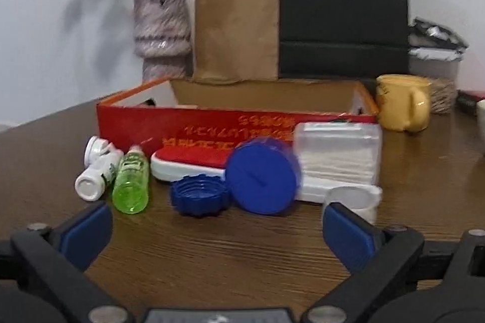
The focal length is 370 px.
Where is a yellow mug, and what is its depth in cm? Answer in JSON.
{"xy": [404, 103], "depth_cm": 52.7}
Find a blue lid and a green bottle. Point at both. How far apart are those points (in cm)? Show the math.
Blue lid: pixel (200, 196), depth ≈ 31.4 cm
Green bottle: pixel (131, 181), depth ≈ 32.1 cm
Gap in the image plane ≈ 6.2 cm
Depth gap = 32.1 − 31.4 = 0.7 cm
Distance = √(gap in the image plane² + depth gap²) = √(6.2² + 0.7²) = 6.2 cm
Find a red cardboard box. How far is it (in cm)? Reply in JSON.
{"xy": [219, 121], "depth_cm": 40.4}
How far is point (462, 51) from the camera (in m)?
0.593
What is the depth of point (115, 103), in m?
0.476
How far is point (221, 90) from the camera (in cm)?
63.1
